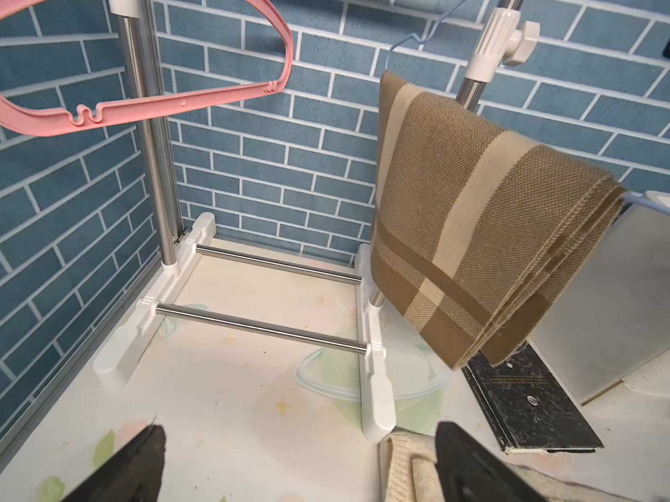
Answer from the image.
From the look of it, pixel (402,336) is 52 centimeters from the camera.
Comparing how far pixel (454,257) and pixel (548,197) are from the camera, the farther is pixel (454,257).
Given pixel (46,458) and pixel (477,386), the farther one from the lens is pixel (477,386).
The camera is separated from pixel (535,217) by 23 centimeters.
